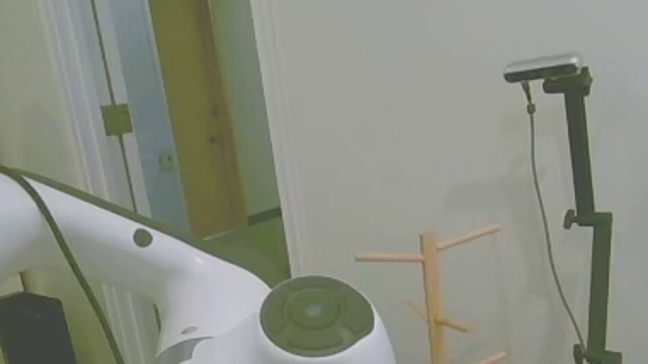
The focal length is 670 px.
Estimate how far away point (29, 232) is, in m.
0.414
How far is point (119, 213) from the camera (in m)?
0.477
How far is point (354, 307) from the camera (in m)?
0.417
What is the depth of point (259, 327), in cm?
41.3
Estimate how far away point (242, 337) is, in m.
0.423
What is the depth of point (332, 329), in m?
0.403
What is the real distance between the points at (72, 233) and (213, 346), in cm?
12.3
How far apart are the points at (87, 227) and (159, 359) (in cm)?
10.4
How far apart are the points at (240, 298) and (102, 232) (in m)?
0.107
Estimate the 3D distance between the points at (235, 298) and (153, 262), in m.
0.066
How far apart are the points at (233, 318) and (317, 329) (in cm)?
9.2
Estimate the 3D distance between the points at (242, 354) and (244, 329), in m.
0.017
